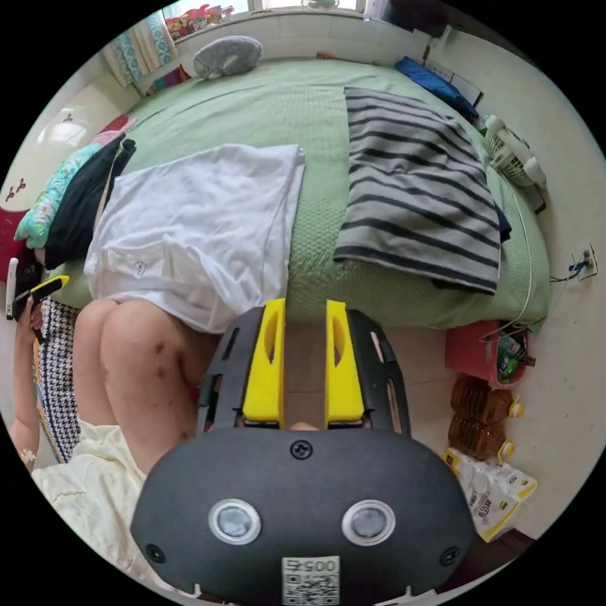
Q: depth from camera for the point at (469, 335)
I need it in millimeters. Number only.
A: 475
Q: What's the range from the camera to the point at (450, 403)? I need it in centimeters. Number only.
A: 56.8
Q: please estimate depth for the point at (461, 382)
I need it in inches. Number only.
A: 21.5
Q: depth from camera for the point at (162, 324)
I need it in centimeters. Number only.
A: 22.3
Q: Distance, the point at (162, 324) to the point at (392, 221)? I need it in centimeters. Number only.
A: 32.4
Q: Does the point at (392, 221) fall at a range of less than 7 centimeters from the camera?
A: no
